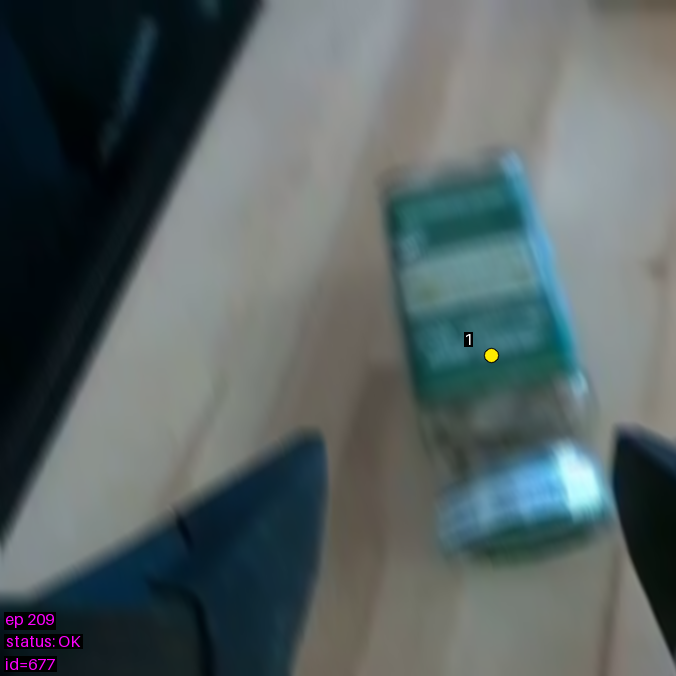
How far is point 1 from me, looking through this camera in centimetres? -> roughly 15.9cm
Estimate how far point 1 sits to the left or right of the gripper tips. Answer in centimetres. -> 0.7cm right
